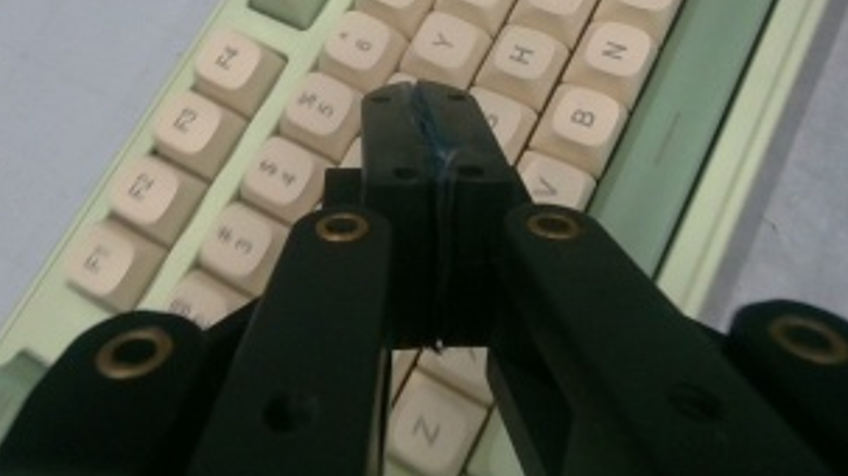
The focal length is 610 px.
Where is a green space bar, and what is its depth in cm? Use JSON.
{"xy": [645, 186], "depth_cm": 13.1}
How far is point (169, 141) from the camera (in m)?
0.145
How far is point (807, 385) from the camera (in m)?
0.057
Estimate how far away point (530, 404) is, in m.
0.076
